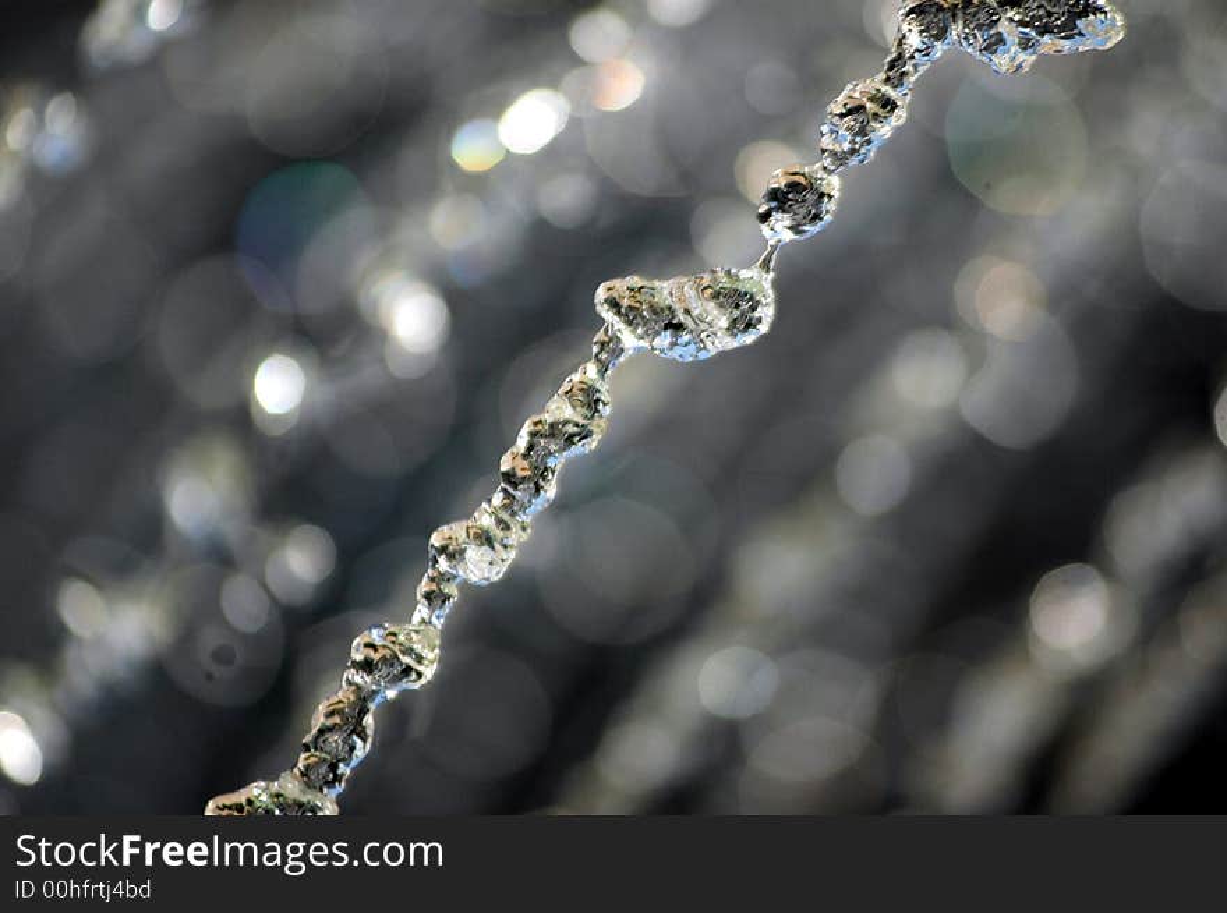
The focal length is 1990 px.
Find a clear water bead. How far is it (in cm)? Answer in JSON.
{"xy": [690, 311], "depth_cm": 15.0}
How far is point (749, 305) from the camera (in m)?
0.149
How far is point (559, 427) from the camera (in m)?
0.153
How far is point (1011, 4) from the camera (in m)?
0.145
